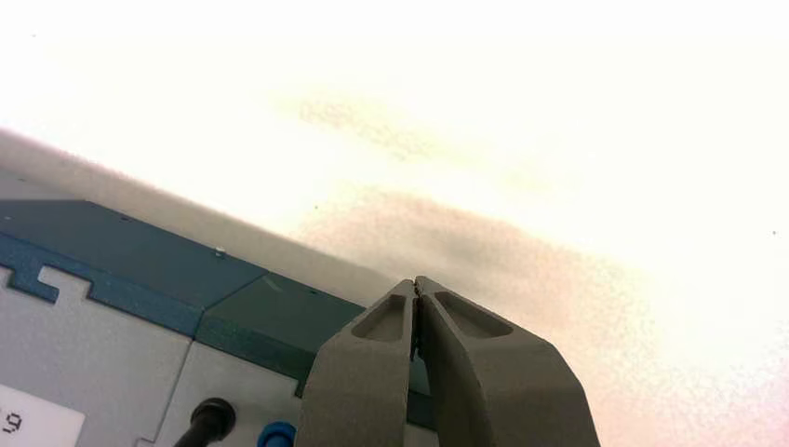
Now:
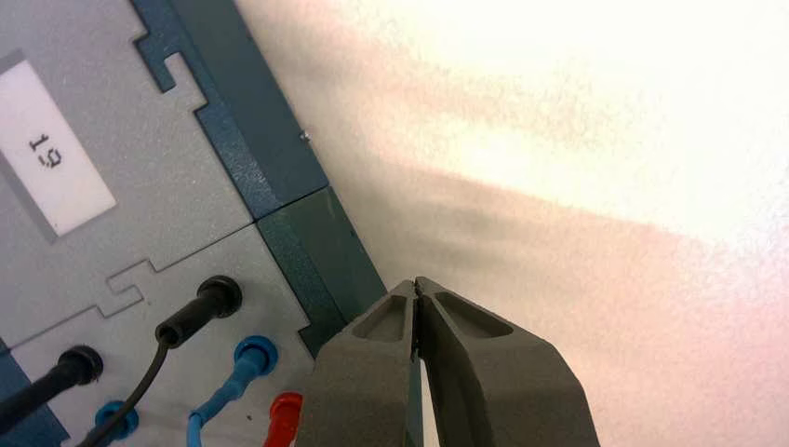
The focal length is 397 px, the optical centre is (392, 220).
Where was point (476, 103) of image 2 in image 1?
hidden
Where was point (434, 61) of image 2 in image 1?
hidden
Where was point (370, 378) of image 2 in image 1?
on the gripper
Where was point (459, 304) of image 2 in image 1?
on the gripper
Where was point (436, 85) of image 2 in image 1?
hidden
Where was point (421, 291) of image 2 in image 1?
on the gripper
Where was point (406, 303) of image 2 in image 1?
on the gripper
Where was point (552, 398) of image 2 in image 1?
on the gripper
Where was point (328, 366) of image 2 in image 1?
on the gripper
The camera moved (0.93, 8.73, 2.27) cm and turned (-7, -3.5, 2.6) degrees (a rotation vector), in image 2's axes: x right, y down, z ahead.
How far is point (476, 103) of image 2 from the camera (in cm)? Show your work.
Same point in image 1: hidden, so can't triangulate
Depth by eye ≈ 18.7 cm
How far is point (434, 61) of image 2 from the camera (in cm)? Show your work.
Same point in image 1: hidden, so can't triangulate
Depth by eye ≈ 18.3 cm
